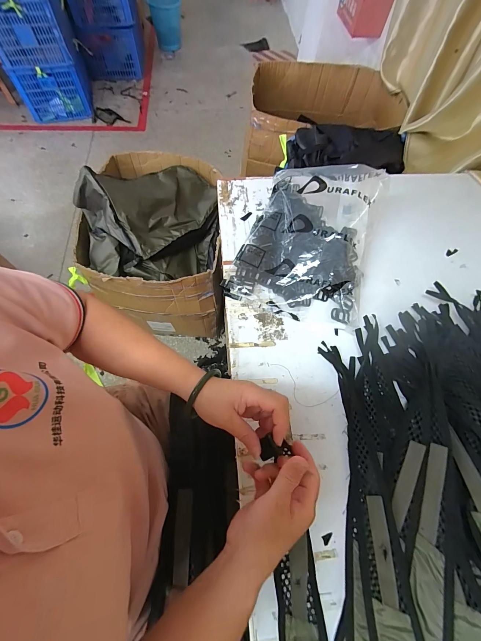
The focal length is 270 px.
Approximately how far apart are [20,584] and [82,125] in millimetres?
2384

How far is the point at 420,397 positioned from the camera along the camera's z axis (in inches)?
17.30

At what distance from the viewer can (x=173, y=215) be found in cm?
92.8

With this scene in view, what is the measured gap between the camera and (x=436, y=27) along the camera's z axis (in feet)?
3.41

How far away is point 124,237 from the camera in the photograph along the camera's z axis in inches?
33.23

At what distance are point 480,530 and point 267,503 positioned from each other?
0.30 meters

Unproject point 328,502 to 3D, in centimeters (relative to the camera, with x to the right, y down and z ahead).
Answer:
(13.2, 27.3, 41.0)

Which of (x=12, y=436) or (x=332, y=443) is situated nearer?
(x=12, y=436)

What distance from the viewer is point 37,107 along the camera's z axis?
173.4 cm

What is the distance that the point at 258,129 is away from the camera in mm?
1122

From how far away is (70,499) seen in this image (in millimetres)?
220

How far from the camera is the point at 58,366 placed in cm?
26.4

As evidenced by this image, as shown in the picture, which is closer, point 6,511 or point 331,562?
point 6,511

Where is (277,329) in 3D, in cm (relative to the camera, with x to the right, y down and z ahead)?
(7.1, 1.7, 52.7)

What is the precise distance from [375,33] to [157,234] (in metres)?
1.55

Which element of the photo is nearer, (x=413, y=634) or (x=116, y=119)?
(x=413, y=634)

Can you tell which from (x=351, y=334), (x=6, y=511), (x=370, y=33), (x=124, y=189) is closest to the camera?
(x=6, y=511)

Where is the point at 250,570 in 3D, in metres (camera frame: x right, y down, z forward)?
(0.009, 0.233, 0.255)

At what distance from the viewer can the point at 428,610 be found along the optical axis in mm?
338

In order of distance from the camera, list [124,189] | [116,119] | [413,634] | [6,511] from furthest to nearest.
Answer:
[116,119]
[124,189]
[413,634]
[6,511]

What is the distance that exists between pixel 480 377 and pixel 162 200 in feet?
3.02

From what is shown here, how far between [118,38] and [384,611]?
2.97 meters

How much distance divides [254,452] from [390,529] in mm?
237
